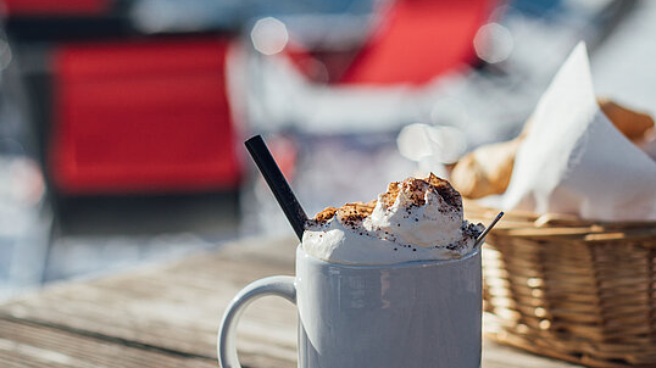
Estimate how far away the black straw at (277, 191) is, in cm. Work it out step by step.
Edges: (250, 137), (304, 231)
Physical span ~ 5.6 cm
Span in the image = sqrt((304 - 250)**2 + (231 - 137)**2) = 108 px
Focal length ~ 1010 px
Distance from the camera = focal length * physical span / span in the image = 1010 * 5.6 / 108 = 52.4 cm
